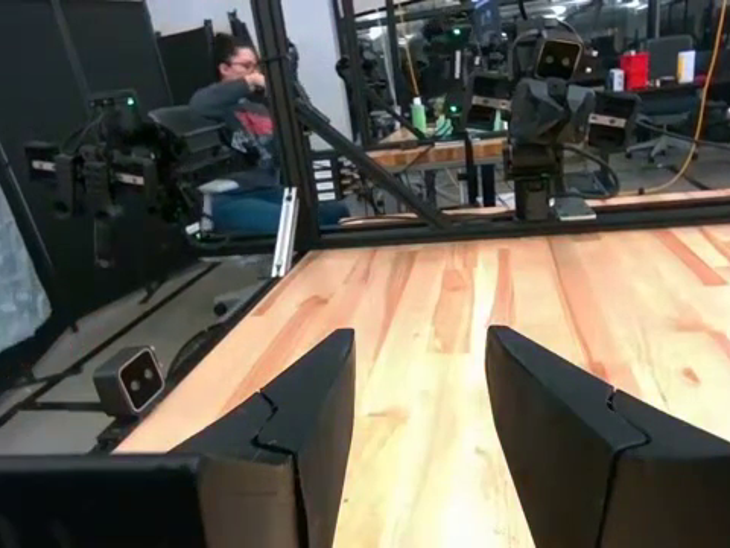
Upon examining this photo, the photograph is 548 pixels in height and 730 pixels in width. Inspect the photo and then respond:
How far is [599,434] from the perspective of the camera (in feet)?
0.20

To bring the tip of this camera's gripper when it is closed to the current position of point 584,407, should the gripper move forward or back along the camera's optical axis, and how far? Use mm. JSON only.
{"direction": "back", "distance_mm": 40}

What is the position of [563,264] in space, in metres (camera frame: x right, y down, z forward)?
(0.251, -0.013, 0.616)

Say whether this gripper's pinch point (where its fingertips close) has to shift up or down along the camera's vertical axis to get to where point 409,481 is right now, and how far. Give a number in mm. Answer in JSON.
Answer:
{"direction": "down", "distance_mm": 116}

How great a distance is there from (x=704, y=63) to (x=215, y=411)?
4753 millimetres

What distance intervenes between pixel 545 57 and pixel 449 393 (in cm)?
38.7

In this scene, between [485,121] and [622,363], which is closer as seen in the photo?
[622,363]

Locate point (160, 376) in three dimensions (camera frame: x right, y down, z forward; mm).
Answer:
(-191, 96, 472)

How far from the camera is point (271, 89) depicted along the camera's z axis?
73.3 cm

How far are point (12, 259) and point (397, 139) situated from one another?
1.95 m

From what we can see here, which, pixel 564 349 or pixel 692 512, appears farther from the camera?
pixel 564 349

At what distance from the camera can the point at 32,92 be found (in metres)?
2.70

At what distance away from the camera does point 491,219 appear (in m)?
0.77

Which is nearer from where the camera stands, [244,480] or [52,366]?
[244,480]

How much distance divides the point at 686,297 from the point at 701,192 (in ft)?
1.43

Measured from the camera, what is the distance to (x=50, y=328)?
2.65 metres

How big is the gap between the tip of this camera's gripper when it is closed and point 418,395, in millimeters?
311

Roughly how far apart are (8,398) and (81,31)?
84.64 inches

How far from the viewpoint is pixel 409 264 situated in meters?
0.70

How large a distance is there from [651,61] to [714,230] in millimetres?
3838

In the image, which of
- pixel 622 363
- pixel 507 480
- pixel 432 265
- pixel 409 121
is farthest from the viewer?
pixel 409 121

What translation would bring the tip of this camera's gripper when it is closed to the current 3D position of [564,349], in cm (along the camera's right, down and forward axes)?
(16.3, 4.9, 32.6)

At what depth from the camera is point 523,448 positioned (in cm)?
8.5

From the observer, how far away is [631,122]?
53.0cm

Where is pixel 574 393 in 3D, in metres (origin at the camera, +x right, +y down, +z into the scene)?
(0.031, 0.018, 0.073)

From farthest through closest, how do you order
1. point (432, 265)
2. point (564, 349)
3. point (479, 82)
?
point (432, 265), point (479, 82), point (564, 349)

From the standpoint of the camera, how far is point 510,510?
286mm
